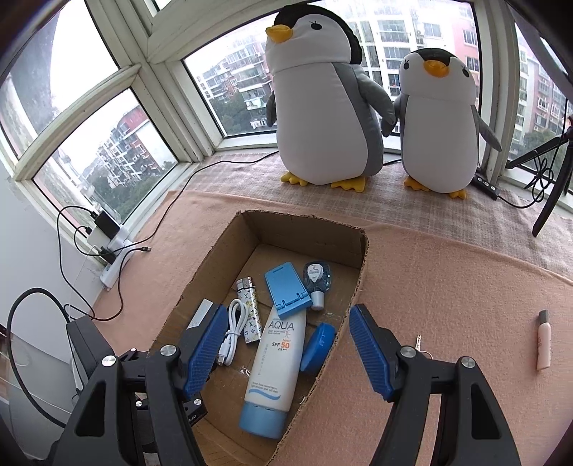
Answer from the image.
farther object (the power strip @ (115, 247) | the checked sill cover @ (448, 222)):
power strip
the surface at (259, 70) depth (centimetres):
36.0
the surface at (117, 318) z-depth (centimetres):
33.1
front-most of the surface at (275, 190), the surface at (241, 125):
surface at (275, 190)
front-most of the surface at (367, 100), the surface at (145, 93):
surface at (367, 100)
